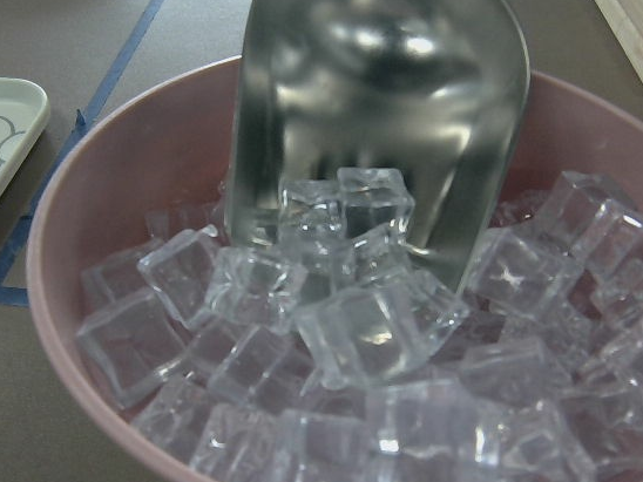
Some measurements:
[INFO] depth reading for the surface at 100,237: 192 millimetres.
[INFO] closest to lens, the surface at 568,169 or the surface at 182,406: The surface at 182,406.
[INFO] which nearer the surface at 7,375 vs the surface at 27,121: The surface at 7,375.
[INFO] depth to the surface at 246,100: 202 millimetres.
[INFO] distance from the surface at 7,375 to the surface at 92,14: 303 millimetres.
